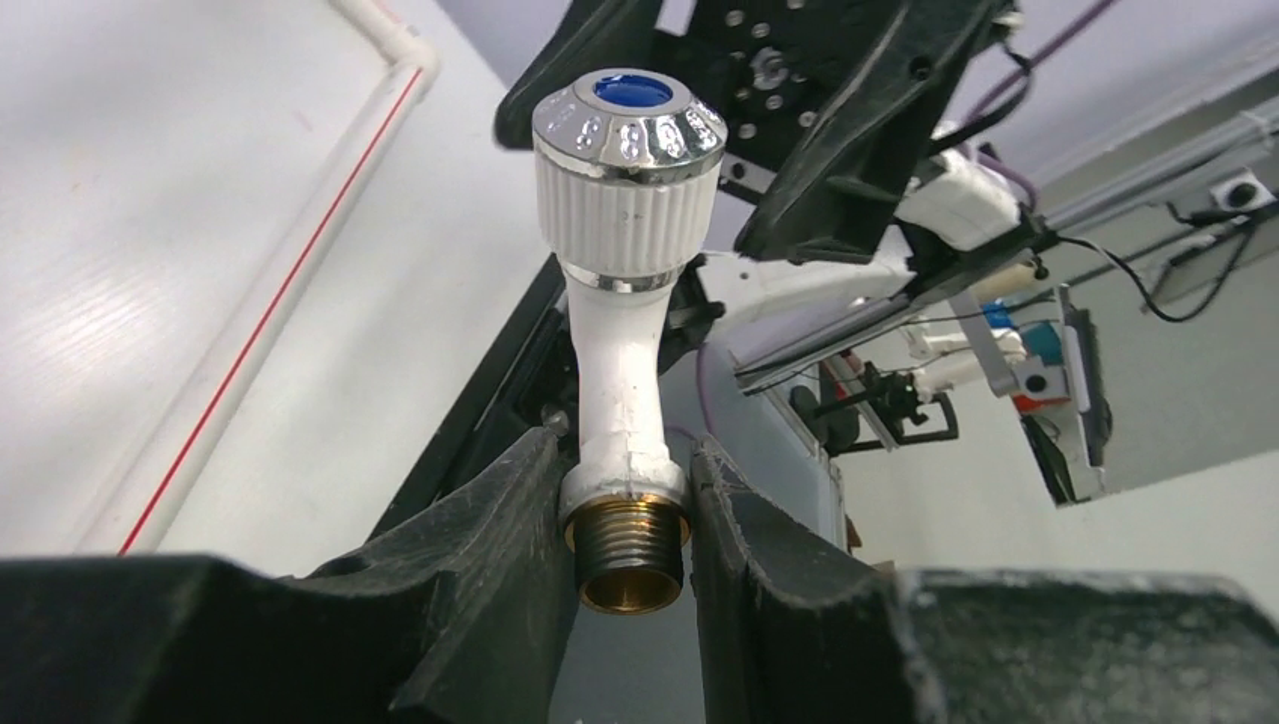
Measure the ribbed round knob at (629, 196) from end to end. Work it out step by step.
Real span ≈ 4.4 cm
Endpoints: (629, 70), (629, 290)
Apparent span = 290 - 70 = 220 px
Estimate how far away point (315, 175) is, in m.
0.459
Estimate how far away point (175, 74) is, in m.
0.404
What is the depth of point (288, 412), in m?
0.373
